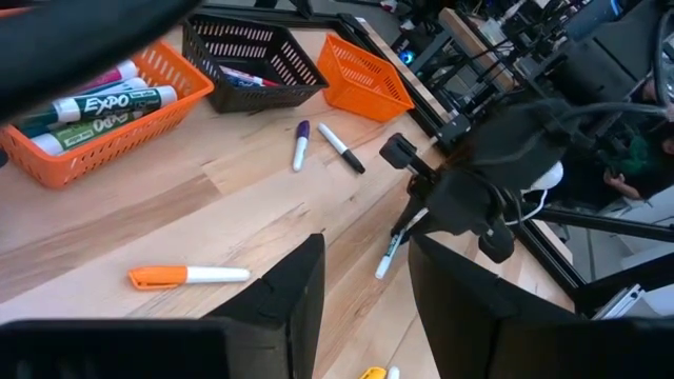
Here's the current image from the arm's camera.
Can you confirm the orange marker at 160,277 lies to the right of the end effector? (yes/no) no
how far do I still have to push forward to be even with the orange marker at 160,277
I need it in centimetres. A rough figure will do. 11 centimetres
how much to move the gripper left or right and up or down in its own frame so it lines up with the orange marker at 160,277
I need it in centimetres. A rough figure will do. left by 14 centimetres, then down by 8 centimetres
